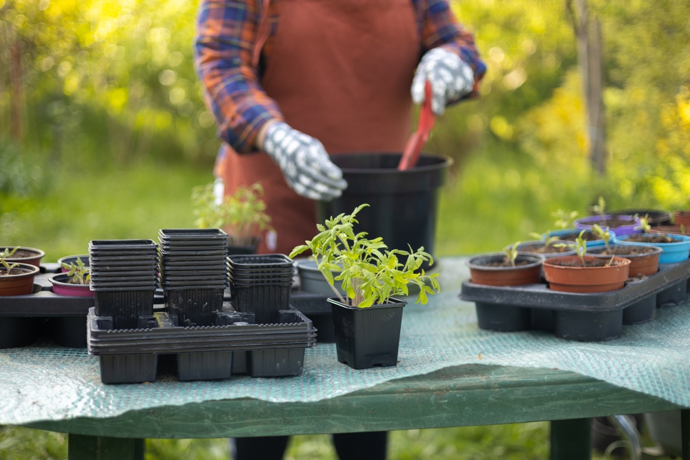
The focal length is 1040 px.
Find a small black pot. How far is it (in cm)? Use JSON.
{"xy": [368, 333], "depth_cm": 123.8}
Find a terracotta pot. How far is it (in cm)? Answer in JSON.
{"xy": [585, 275], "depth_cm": 132.1}
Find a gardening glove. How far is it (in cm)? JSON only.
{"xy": [303, 163], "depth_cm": 150.8}
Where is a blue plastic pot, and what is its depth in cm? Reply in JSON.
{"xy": [577, 232], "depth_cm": 158.0}
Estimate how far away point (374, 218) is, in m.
1.519
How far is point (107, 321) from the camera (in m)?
1.210
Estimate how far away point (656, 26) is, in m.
1.886
